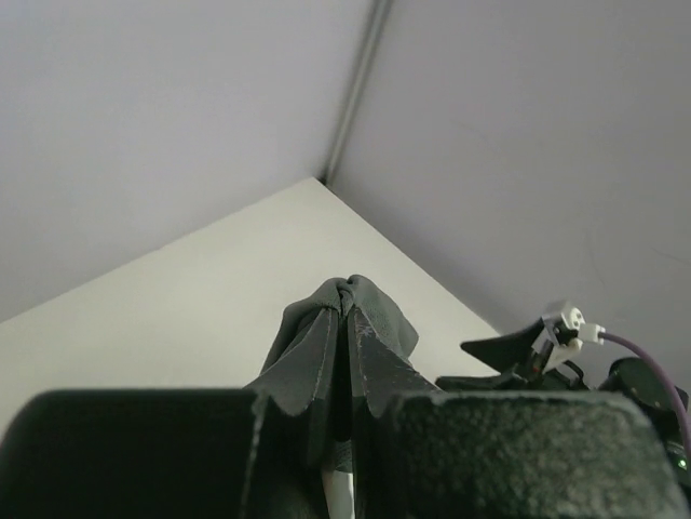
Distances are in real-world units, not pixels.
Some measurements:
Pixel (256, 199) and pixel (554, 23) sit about 60 cm from each other.
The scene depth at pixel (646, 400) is 41 cm.
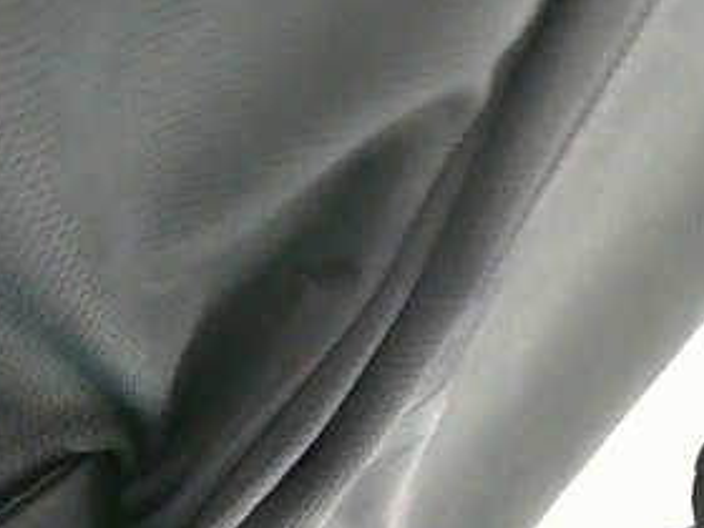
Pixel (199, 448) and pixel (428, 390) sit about 4 cm from each other.
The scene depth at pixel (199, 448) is 14 cm.
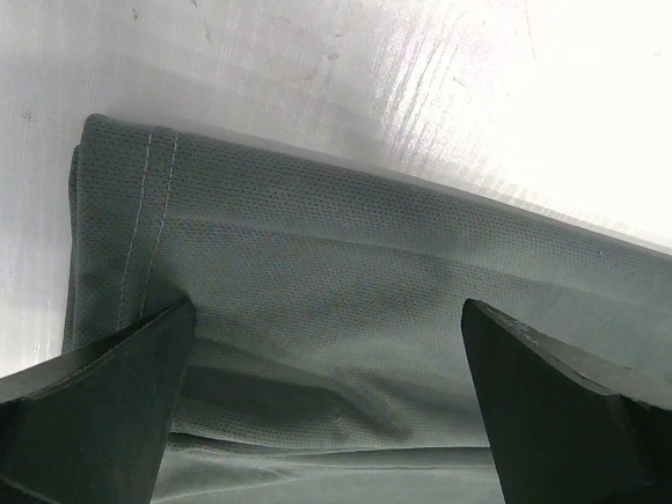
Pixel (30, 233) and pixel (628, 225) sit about 20 cm from each other.
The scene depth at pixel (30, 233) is 12 cm.
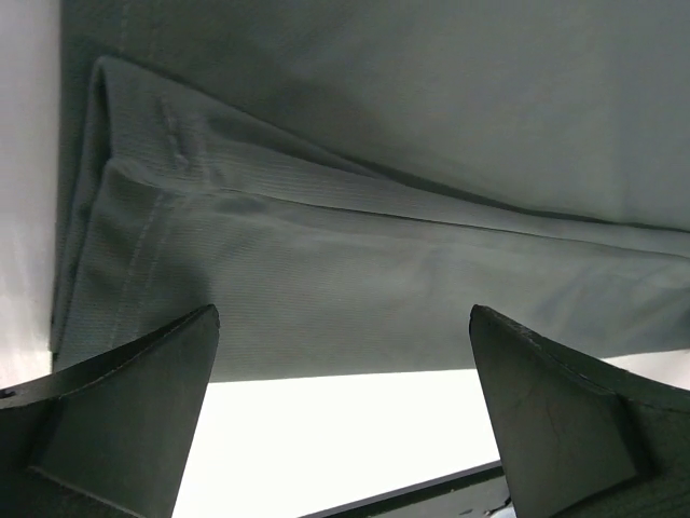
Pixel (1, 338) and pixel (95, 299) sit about 4 cm from each other.
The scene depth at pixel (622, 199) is 21 cm.
